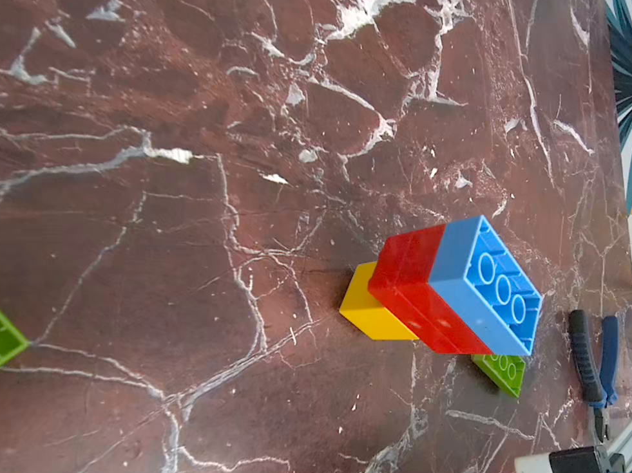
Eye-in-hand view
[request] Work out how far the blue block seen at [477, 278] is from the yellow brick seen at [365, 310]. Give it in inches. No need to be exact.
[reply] Roughly 3 in in a straight line.
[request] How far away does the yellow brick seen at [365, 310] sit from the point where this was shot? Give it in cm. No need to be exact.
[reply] Approximately 24 cm.
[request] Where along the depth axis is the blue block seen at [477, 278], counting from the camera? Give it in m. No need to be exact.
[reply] Depth: 0.19 m.
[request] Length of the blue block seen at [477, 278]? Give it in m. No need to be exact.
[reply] It comes to about 0.07 m.
